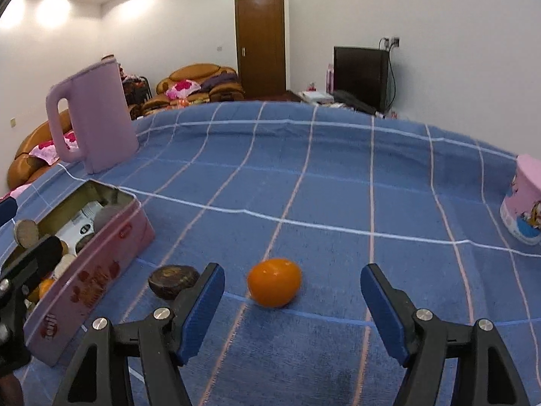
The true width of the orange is 1.5 in.
